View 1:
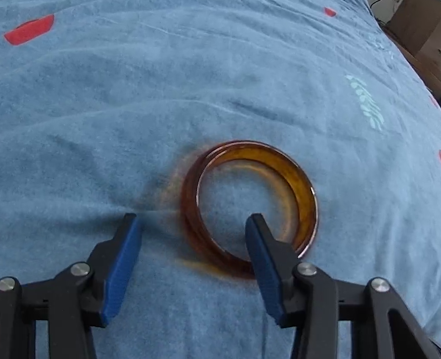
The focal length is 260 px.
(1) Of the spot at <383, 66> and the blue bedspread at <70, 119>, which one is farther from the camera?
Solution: spot at <383, 66>
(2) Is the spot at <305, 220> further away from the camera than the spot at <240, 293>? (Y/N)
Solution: Y
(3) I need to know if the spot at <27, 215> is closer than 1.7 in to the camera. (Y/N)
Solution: N
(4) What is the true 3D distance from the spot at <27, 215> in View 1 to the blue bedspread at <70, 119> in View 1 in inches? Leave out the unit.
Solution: 2
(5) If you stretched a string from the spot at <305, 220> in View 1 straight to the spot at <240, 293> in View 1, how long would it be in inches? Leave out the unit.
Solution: 2
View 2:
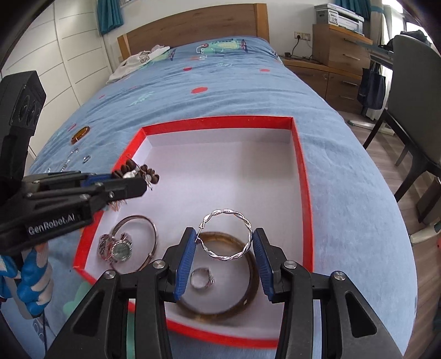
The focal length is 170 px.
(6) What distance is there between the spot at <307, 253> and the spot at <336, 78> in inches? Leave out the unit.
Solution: 64
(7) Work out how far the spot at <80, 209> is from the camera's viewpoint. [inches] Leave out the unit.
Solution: 3
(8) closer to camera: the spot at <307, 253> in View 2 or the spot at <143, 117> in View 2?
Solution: spot at <307, 253> in View 2
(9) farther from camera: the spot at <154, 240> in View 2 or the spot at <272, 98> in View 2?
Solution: spot at <272, 98> in View 2
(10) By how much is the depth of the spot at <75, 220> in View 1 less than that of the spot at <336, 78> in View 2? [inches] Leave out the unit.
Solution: 36
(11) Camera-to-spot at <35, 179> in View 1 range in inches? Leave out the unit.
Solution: 4
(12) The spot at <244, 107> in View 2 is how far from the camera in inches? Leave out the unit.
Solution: 11
